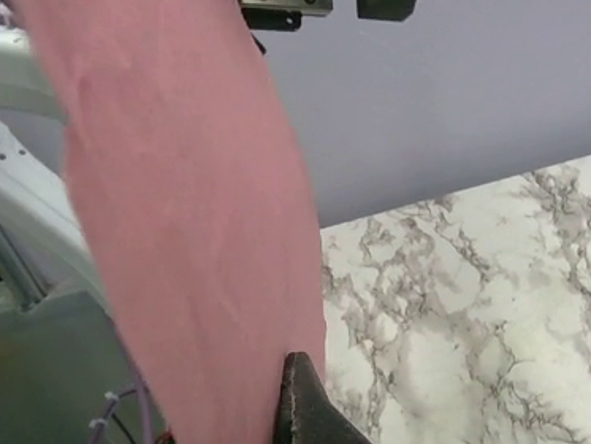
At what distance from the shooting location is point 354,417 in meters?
0.529

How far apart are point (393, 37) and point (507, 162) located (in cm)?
23.2

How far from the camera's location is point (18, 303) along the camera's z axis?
82.8 centimetres

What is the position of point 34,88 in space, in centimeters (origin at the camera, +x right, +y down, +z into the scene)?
(-16.8, -8.5, 41.1)

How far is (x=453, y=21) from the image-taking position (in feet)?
2.397

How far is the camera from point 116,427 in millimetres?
596

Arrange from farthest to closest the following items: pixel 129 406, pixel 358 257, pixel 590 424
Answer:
pixel 358 257 > pixel 129 406 > pixel 590 424

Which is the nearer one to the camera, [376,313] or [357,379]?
[357,379]

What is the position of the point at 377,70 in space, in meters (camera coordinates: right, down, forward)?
(0.098, -0.177, 0.751)

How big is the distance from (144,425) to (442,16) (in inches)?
21.51

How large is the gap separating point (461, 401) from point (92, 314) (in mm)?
472

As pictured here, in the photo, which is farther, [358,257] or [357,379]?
[358,257]

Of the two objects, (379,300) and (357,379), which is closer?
(357,379)

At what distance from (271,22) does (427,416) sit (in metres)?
0.368

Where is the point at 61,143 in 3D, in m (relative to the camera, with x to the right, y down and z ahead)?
(-0.282, -0.093, 0.765)

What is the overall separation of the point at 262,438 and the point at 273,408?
0.041ft

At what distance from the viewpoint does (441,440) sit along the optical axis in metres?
0.487

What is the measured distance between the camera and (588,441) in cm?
45.0

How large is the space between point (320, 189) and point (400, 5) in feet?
1.897

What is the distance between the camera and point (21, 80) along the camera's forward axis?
413mm

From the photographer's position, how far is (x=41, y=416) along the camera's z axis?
63.6cm

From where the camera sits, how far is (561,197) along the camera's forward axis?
0.719 m

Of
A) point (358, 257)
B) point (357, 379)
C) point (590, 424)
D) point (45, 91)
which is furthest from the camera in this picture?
point (358, 257)
